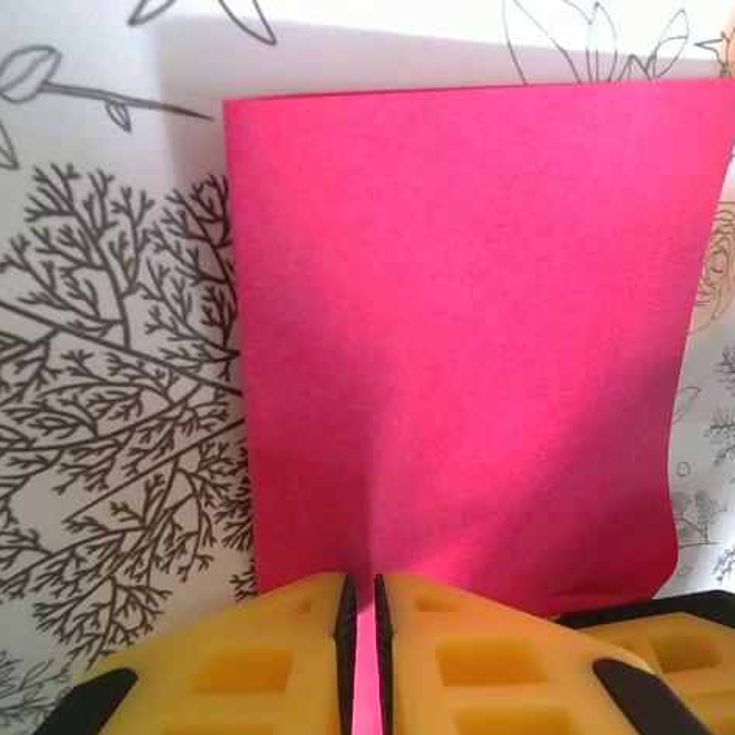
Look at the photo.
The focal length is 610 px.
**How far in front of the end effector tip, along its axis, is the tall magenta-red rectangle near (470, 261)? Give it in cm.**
1.3 cm

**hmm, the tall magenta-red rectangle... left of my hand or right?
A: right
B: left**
A

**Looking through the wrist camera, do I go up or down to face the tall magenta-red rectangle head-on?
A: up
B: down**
A

